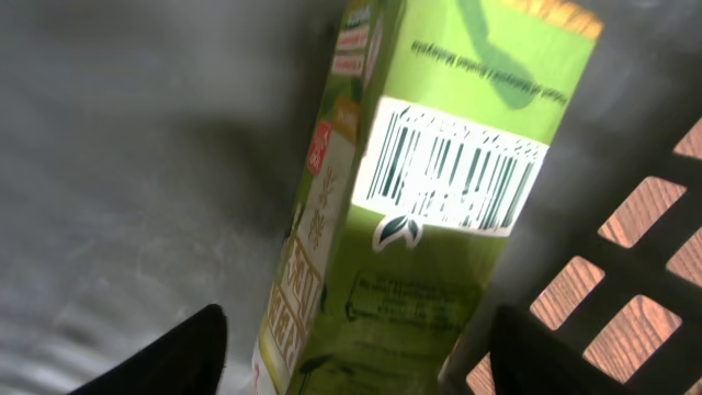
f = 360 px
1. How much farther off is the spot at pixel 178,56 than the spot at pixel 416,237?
~3 centimeters
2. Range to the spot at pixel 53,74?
~10 centimeters
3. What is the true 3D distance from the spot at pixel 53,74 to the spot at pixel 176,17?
~4 centimeters
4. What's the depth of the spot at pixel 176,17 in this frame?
~10 centimeters
